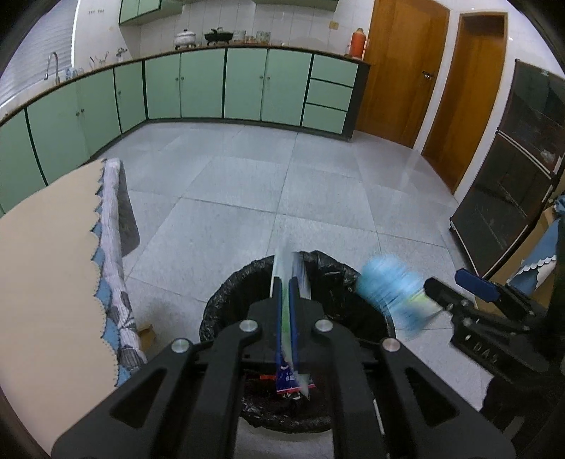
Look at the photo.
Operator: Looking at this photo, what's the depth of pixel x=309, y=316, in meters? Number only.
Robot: 0.089
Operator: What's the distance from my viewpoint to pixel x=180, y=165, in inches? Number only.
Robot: 46.2
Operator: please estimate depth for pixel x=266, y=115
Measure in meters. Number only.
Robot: 1.716
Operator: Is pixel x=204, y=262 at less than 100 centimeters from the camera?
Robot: Yes.
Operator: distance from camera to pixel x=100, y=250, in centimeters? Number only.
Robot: 13.1
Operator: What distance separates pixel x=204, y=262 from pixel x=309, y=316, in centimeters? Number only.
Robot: 70.3
